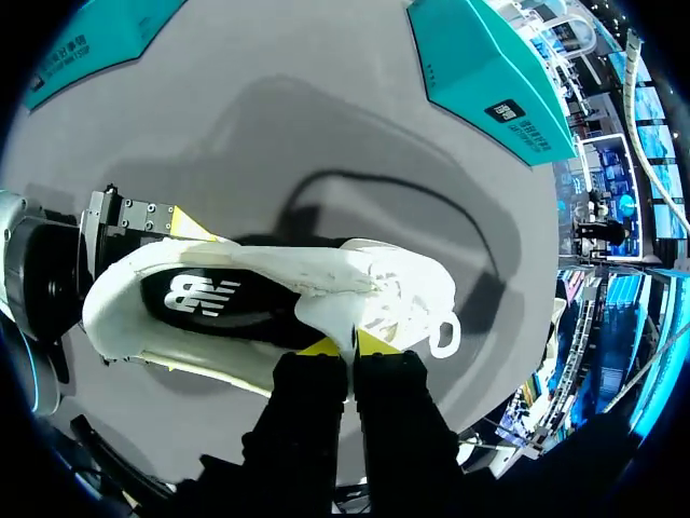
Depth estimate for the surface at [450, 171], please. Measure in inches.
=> 11.0 inches
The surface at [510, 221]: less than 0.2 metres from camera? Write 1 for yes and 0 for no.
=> 0
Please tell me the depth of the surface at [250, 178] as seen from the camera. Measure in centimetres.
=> 18.5 centimetres
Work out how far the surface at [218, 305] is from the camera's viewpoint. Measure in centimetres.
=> 14.4 centimetres
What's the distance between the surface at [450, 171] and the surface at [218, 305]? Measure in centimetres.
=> 30.8 centimetres
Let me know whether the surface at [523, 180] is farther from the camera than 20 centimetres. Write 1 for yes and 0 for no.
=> 1
